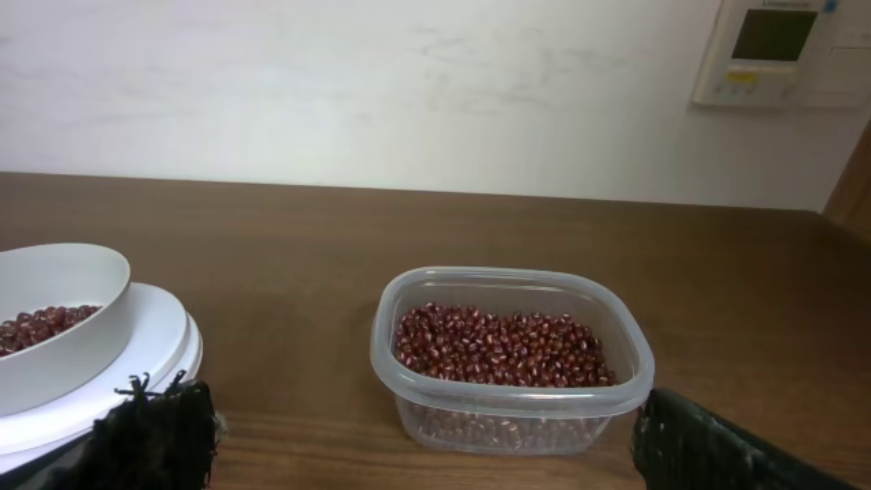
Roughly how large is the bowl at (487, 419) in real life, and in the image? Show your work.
Real size ≈ 15.6 cm
Opposite edges: (370, 355), (654, 368)
Size in pixels = √((654 - 370)² + (368 - 355)²) = 284 px
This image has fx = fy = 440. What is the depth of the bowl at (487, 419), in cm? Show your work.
Distance = focal length × real size / size in pixels = 440 × 15.6 / 284 = 24.2 cm
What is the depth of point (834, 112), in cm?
55.8
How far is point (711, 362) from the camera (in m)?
0.351
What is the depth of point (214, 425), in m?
0.095
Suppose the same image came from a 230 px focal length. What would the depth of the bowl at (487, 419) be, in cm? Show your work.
Distance = focal length × real size / size in pixels = 230 × 15.6 / 284 = 12.6 cm
